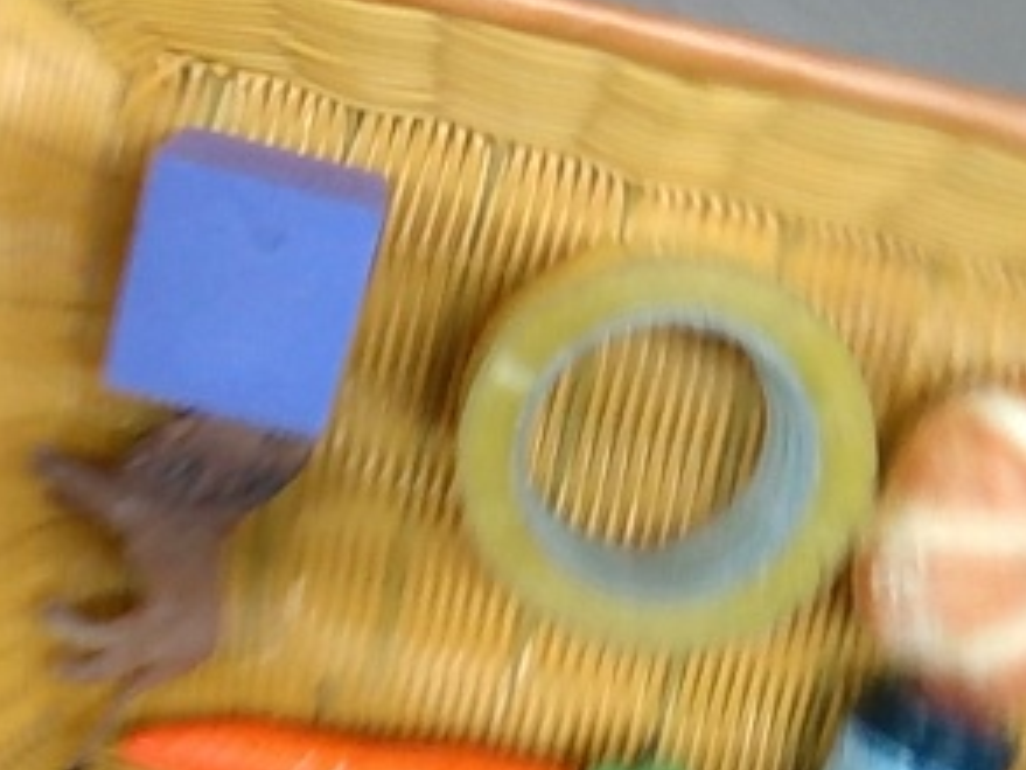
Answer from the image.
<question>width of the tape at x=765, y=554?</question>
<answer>0.115 m</answer>
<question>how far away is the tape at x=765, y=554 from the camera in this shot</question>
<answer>0.378 m</answer>
